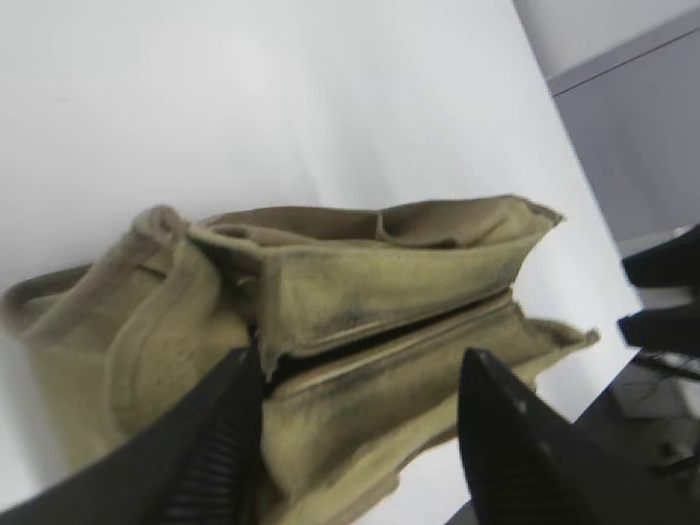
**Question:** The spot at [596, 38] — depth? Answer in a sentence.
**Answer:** It's about 757 mm away.

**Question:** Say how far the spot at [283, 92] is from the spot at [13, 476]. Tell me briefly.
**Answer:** Estimated: 298 mm.

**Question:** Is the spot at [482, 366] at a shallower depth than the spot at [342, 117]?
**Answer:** Yes

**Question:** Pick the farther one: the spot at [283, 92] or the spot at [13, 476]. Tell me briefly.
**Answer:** the spot at [283, 92]

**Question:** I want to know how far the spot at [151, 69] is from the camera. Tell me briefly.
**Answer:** 346 mm or so.

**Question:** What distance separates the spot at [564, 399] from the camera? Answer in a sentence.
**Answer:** It's about 562 mm away.

